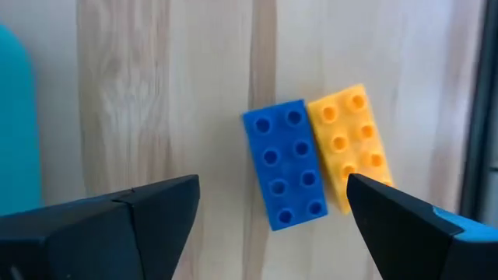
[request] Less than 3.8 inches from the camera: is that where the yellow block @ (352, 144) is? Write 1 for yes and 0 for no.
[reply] 0
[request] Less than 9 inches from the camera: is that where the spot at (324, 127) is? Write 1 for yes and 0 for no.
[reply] 1
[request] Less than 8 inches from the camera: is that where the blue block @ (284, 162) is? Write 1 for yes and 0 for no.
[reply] 1
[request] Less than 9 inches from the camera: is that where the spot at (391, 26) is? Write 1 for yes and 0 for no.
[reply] 1
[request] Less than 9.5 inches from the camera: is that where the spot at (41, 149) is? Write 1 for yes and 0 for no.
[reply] 1
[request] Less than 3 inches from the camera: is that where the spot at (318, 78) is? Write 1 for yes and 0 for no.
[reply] 0
